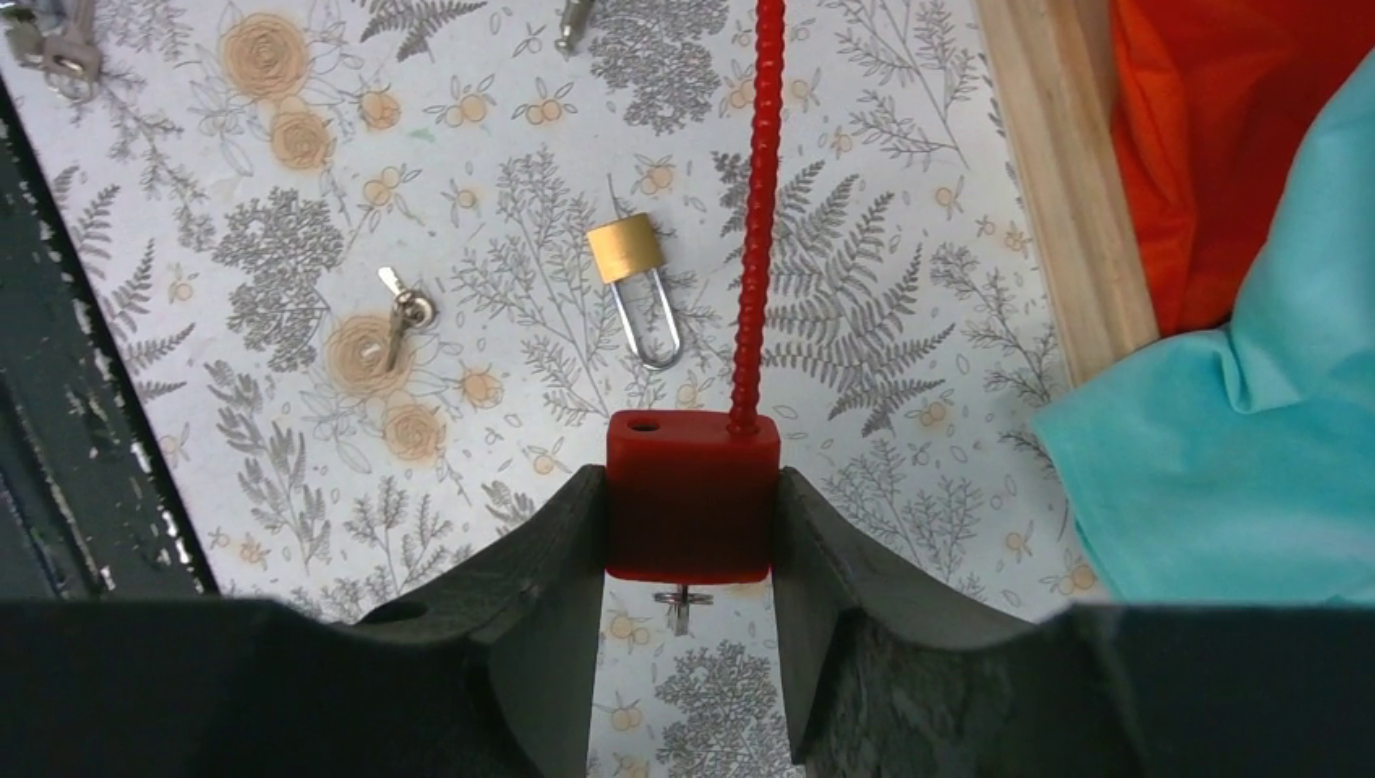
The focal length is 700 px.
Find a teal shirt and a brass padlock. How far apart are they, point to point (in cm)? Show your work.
Teal shirt: pixel (1210, 444), depth ≈ 29.6 cm
Brass padlock: pixel (628, 255), depth ≈ 32.4 cm
Gap in the image plane ≈ 26.5 cm
Depth gap = 32.4 - 29.6 = 2.8 cm
Straight-line distance = √(gap in the image plane² + depth gap²) = √(26.5² + 2.8²) = 26.6 cm
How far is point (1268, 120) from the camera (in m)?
0.317
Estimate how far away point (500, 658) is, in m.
0.063
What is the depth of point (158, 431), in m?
0.330
